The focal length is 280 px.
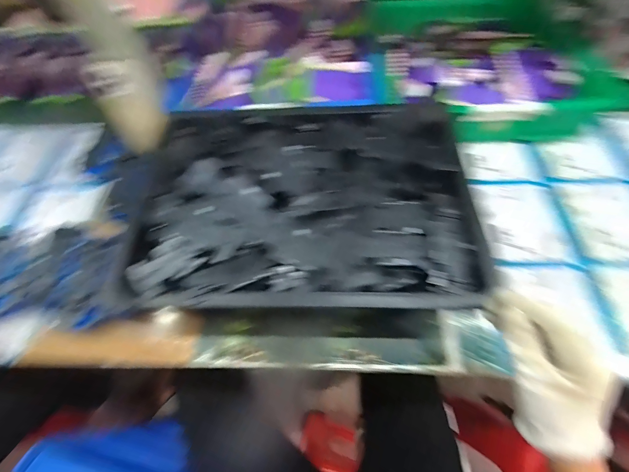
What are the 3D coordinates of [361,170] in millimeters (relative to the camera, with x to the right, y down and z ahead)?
(64, -90, 379)

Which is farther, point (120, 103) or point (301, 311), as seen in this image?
point (120, 103)

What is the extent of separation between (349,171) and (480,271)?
0.20 metres

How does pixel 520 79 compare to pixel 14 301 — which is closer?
pixel 14 301

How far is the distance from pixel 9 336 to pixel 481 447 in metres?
0.85

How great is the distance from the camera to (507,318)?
0.25 m

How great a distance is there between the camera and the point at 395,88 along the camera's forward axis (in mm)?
490

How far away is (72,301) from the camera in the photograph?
0.37 metres

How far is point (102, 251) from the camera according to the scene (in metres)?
0.39

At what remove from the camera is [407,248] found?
33.7 cm

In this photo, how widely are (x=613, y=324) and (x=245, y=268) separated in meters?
0.48

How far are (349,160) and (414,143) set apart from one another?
10.3 centimetres

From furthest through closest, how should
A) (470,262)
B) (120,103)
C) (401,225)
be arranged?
(120,103)
(401,225)
(470,262)

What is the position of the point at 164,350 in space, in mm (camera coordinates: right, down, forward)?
(-203, 154, 375)

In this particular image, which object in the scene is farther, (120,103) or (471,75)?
(471,75)

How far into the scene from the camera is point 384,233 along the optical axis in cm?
34.8

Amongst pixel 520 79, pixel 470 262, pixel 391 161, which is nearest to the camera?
pixel 470 262

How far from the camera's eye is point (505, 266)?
1.354 feet

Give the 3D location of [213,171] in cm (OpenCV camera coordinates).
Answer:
(-12.2, -7.8, 33.4)

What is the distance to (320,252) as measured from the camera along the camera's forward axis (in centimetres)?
33.1

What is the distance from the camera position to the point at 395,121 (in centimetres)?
41.4

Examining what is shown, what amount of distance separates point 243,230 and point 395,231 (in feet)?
0.61

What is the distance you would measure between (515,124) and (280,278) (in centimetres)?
51.0
